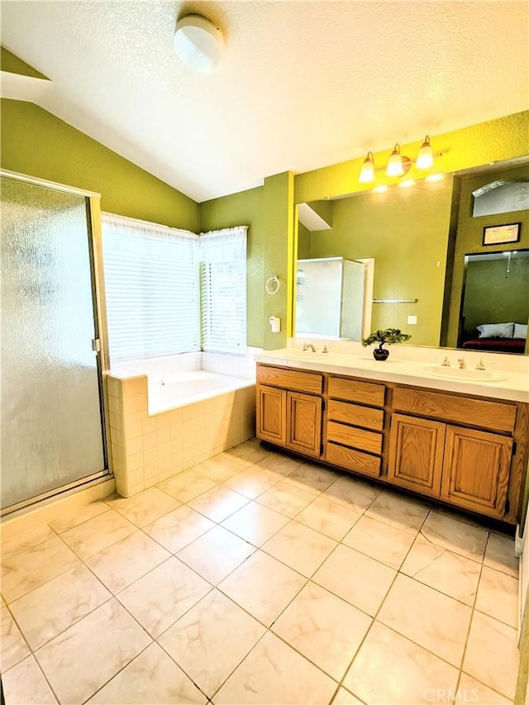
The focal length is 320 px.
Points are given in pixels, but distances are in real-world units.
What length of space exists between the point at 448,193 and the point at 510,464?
1793 millimetres

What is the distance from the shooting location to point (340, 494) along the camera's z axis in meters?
2.23

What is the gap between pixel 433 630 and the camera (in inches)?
51.2

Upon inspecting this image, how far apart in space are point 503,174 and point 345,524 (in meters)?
2.40

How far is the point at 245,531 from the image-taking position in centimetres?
185

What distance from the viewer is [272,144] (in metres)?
2.57

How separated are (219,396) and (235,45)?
2.30m

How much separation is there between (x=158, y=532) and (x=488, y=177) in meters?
3.01

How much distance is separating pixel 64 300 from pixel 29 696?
5.74 feet

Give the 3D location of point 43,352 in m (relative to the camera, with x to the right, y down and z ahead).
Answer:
(-1.29, 0.00, 1.88)

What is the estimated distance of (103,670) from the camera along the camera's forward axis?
1153mm

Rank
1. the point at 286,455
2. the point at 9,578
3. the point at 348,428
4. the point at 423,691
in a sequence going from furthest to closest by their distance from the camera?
1. the point at 286,455
2. the point at 348,428
3. the point at 9,578
4. the point at 423,691

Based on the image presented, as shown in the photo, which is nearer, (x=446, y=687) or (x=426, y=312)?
(x=446, y=687)

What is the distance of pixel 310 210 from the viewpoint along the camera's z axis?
2900mm

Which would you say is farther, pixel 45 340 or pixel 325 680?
pixel 45 340

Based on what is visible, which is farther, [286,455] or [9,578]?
[286,455]

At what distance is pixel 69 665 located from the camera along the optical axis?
3.84 feet

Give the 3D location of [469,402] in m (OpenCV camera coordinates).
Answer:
(1.16, 0.29, 1.83)

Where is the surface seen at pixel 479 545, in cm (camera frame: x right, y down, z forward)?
(117, 105, 176)

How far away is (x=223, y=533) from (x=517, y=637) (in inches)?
53.2

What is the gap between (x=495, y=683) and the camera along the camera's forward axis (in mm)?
1115

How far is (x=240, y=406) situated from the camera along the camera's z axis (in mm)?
2973

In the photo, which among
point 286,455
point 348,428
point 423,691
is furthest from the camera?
point 286,455
